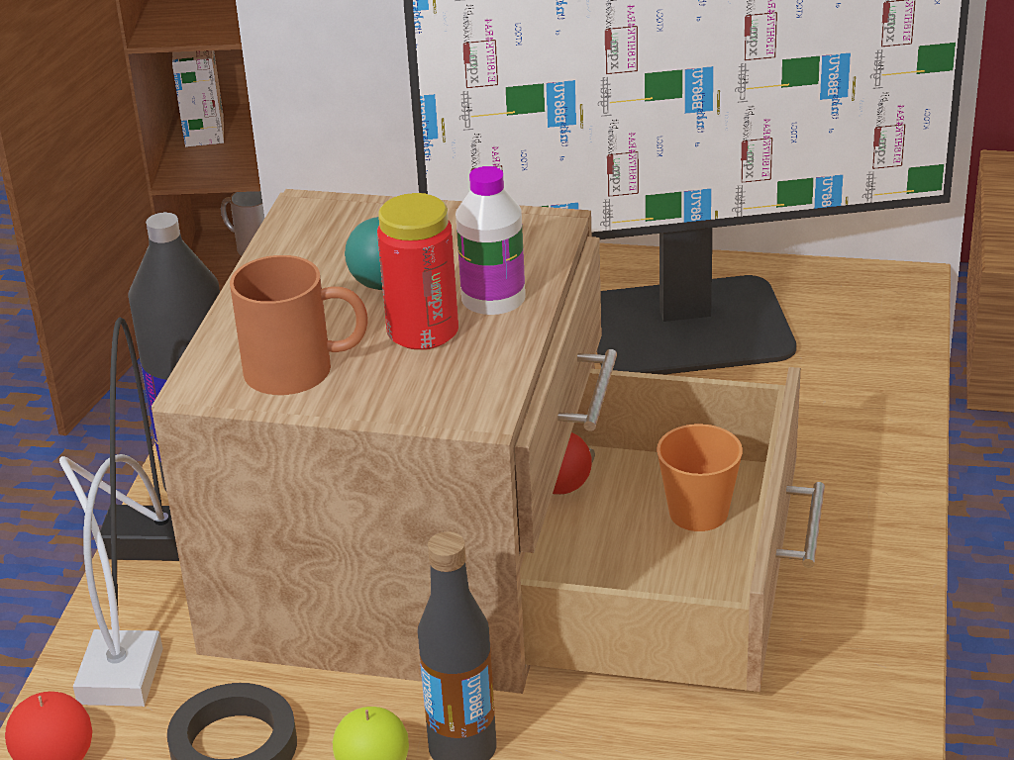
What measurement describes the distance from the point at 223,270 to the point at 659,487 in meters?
1.702

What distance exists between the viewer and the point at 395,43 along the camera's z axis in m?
2.313

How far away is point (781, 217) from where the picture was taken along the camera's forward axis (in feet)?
7.167

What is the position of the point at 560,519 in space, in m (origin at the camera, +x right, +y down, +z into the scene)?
(0.053, 0.138, 1.965)

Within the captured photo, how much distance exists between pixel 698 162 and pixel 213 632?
730mm

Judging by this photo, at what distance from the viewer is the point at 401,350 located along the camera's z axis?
175.0 cm

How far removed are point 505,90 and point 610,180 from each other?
0.161m

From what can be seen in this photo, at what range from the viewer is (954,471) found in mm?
2995

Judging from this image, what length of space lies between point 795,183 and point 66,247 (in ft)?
4.410

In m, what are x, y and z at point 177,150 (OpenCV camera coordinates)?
(-0.559, -0.389, 3.375)

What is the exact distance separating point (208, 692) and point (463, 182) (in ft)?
2.066

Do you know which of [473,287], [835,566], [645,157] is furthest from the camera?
[645,157]

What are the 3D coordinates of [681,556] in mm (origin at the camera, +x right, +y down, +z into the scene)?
(168, 170, 1911)

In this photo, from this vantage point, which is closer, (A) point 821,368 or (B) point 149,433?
(B) point 149,433

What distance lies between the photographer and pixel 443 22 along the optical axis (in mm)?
1999

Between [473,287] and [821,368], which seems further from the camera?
[821,368]

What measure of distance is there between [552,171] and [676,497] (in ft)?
1.327

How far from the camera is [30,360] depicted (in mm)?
3349

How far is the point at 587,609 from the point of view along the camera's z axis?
68.82 inches

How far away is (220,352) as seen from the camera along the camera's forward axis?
5.774 feet

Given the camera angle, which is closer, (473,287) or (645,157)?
(473,287)

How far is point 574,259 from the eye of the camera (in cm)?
186.7

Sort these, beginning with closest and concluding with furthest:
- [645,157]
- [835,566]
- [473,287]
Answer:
[473,287]
[835,566]
[645,157]
